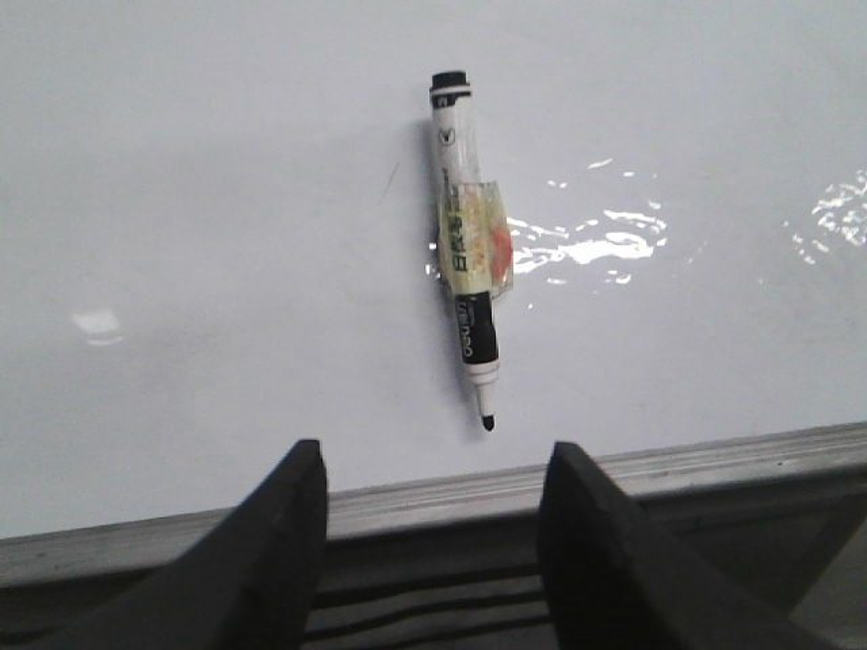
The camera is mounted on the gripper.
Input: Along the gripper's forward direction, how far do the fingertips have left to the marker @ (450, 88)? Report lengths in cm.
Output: 14.8 centimetres
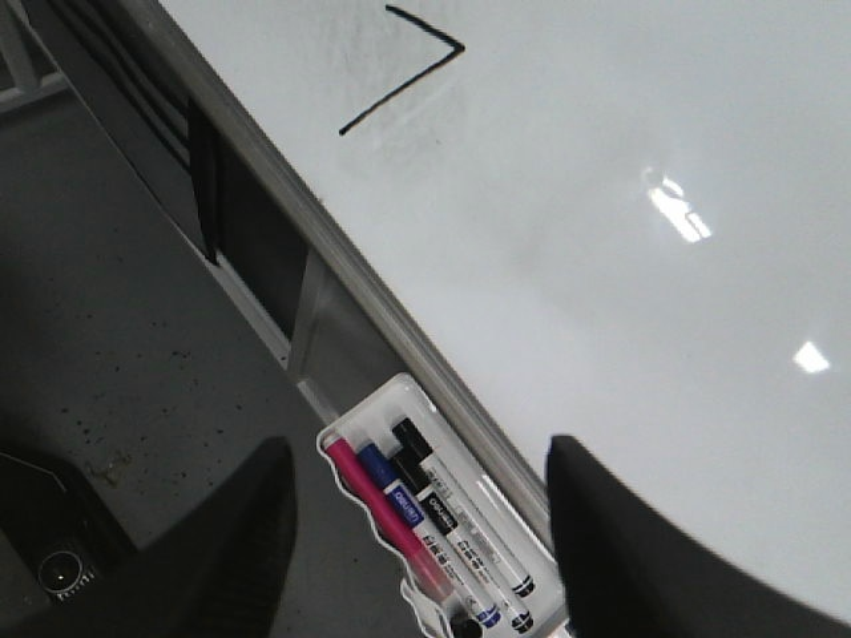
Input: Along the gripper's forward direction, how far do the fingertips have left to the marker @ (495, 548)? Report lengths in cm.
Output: 25.9 centimetres
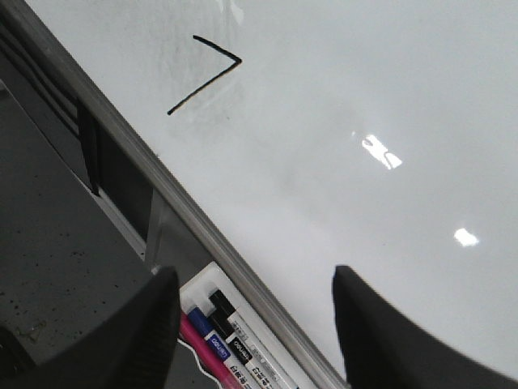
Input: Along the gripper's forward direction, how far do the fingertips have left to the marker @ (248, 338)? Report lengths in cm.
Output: 25.1 centimetres
